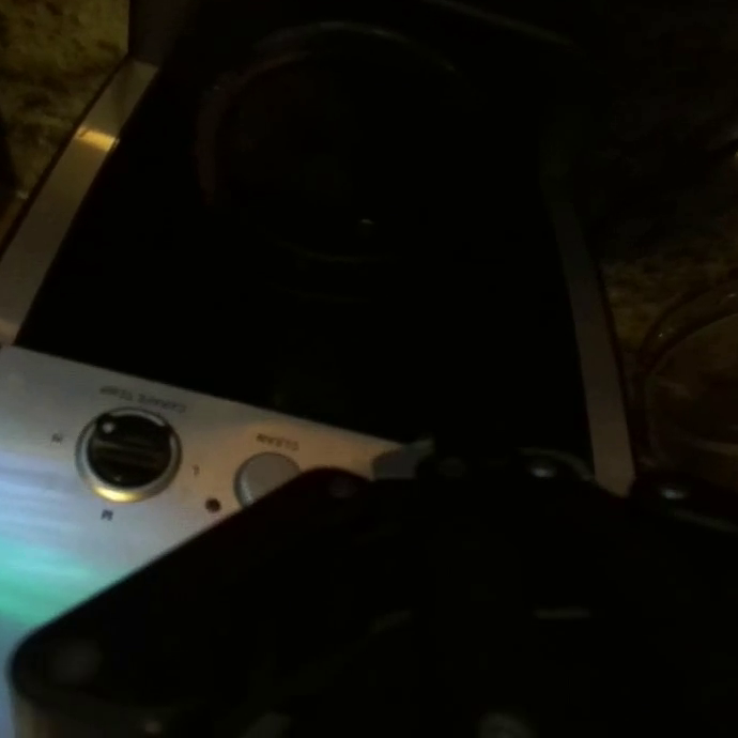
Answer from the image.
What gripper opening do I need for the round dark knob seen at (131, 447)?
Roughly 1.9 cm.

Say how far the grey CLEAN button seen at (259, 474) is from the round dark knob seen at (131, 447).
About 2.6 cm.

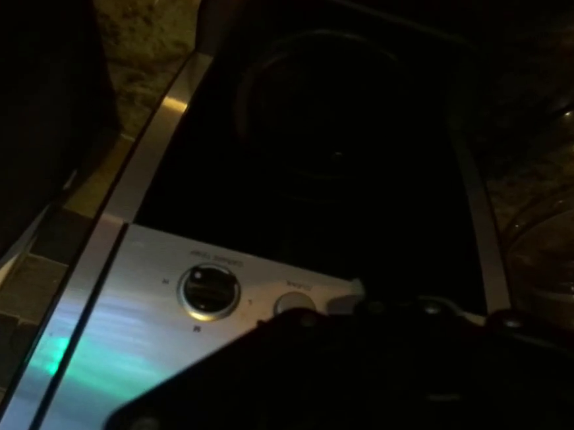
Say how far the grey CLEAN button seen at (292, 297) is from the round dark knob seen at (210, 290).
About 2.7 cm.

